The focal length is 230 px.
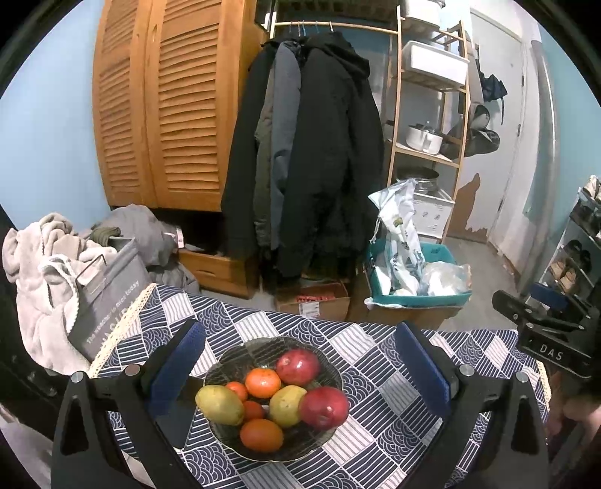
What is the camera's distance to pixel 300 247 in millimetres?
650

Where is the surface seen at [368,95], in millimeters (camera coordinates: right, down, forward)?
(278, -633, 734)

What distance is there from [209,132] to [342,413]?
2.518 ft

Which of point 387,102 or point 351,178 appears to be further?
point 387,102

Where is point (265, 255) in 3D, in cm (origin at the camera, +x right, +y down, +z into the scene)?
(-11.1, 0.6, 75.8)

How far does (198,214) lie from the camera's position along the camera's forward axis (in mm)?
970

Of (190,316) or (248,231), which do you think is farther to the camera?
(248,231)

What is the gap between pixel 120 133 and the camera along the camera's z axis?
623 millimetres

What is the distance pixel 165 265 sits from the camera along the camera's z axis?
0.83 metres

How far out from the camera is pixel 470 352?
0.40 m

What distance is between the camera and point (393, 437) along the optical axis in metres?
0.28

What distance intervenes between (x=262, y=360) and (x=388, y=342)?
0.27 m

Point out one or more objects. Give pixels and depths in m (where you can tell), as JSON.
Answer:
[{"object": "teal bin", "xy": [417, 289], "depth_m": 0.648}, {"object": "wooden shelf rack", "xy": [428, 112], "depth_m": 0.803}, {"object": "dark glass bowl", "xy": [240, 361]}, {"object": "cardboard box", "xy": [319, 301], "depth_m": 0.825}, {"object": "blue-and-white patterned tablecloth", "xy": [375, 350], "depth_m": 0.421}, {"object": "grey laundry bag", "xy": [109, 301], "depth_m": 0.408}]

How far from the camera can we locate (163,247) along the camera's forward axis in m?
0.74

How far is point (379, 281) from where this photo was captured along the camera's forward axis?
2.065ft

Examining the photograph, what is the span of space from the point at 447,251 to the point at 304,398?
0.76 meters

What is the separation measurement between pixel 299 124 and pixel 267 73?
0.673 ft

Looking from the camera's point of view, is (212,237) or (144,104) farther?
(212,237)
